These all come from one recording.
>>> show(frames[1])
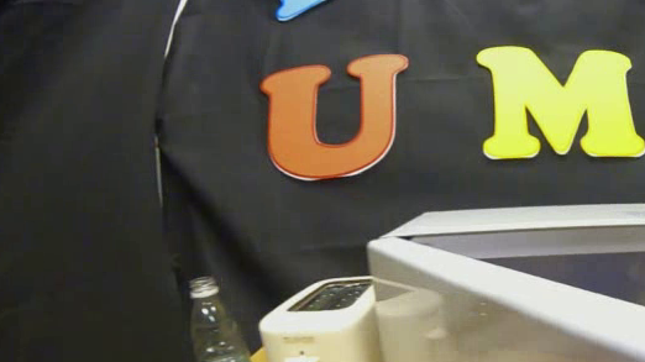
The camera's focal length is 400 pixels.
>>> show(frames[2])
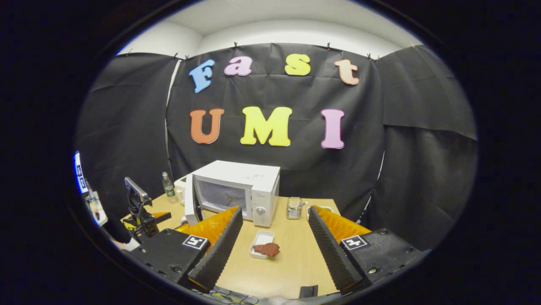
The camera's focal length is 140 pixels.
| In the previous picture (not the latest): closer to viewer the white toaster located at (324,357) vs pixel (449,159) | The white toaster located at (324,357). |
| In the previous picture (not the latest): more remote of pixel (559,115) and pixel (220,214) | Pixel (220,214). |
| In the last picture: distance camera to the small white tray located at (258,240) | 45 cm. |
